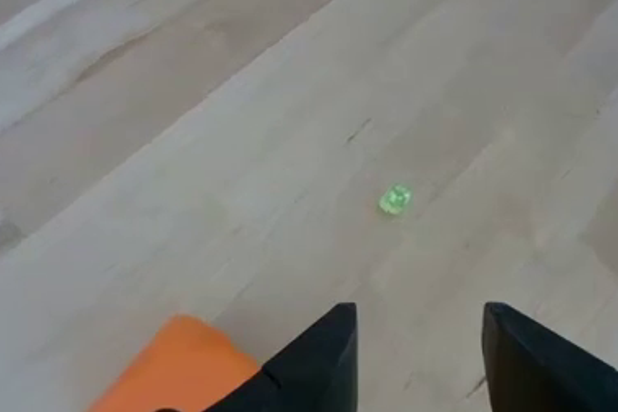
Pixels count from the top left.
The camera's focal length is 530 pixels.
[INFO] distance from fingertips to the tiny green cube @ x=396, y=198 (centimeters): 22.1
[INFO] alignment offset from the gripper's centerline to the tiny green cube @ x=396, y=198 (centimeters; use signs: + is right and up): (0.8, -3.5)
